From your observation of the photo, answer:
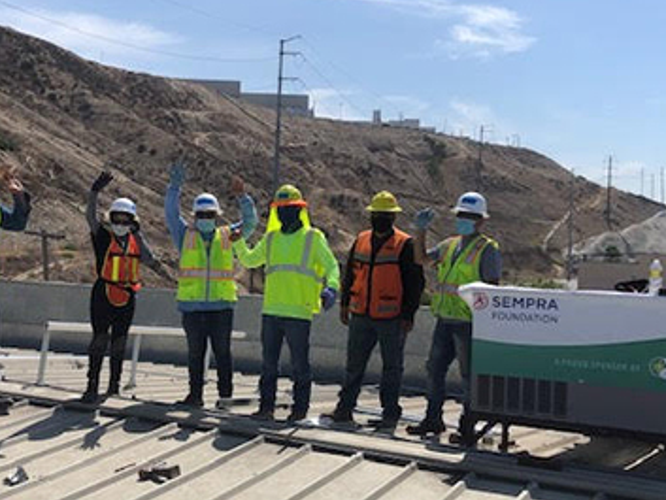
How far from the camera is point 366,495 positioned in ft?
18.8

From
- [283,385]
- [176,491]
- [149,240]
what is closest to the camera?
[176,491]

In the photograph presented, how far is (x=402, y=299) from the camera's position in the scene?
7.81 m

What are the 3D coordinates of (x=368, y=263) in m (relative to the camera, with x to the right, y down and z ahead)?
(0.28, 0.11, 7.82)

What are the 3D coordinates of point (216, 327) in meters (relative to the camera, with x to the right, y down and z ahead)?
(-1.02, 0.68, 8.42)

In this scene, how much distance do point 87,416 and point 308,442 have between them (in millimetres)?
1883

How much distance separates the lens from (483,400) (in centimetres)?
676

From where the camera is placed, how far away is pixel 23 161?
63412 millimetres

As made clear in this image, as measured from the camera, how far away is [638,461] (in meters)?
7.18

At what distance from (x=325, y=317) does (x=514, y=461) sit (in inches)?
250

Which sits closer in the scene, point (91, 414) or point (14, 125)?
point (91, 414)

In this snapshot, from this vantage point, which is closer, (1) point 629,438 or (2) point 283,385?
(1) point 629,438

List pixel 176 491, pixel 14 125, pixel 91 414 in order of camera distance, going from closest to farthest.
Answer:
pixel 176 491, pixel 91 414, pixel 14 125

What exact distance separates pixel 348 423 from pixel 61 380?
3847mm

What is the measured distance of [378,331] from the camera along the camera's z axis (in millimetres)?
7861

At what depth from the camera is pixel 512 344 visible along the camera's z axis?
6.62m

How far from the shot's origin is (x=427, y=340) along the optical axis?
12073mm

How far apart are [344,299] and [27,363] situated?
16.6 feet

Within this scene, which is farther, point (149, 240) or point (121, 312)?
point (149, 240)

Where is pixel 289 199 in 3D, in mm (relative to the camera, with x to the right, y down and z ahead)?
(-357, -418, 7934)

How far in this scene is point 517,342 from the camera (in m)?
6.60

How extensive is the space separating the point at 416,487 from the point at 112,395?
330 centimetres

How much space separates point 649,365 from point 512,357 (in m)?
0.88
